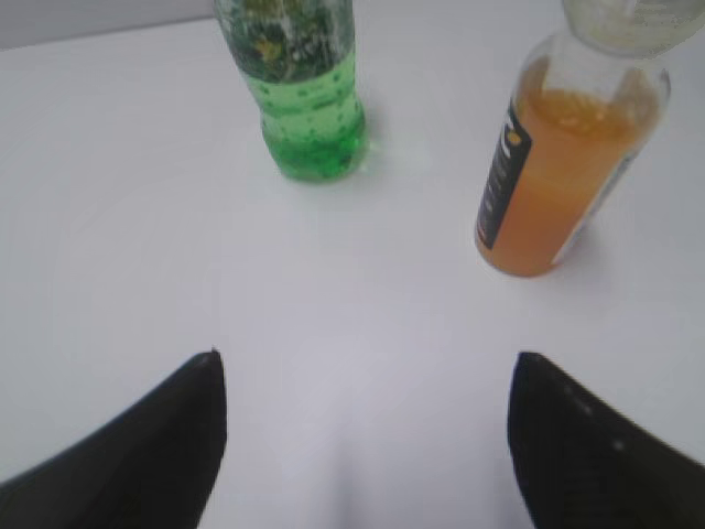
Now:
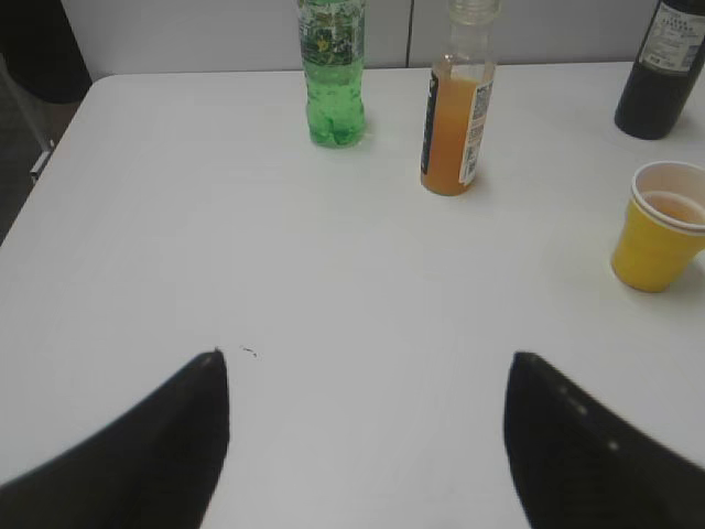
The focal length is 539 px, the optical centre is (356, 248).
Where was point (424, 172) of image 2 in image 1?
[486, 245]
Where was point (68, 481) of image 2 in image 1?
on the gripper
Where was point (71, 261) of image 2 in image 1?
out of view
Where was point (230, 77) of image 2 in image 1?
[131, 41]
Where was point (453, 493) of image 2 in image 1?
out of view
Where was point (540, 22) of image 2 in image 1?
out of view
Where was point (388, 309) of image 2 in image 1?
out of view
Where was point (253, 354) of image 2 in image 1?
out of view
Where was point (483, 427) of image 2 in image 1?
out of view
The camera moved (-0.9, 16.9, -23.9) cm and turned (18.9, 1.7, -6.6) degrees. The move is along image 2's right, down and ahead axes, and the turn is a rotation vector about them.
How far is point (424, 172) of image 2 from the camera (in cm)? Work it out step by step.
Match in image 1: (486, 245)
Lens distortion: small
Without the rotation = (486, 245) rotated by (-18.9, -1.7, 6.6) degrees = (465, 444)
Parallax in y = 444 - 172 = 272 px
Pixels from centre = 444 - 248 = 196 px
Depth = (focal length * move down - pixels from centre * move ahead) / parallax = (539 * 16.9 - 196 * (-23.9)) / 272 = (9109.1 - (-4684.4)) / 272 = 13793.5 / 272 = 50.7 cm
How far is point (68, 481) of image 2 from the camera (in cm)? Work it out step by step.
Match in image 1: it moves with the camera, so can't triangulate
Depth: about 7.1 cm
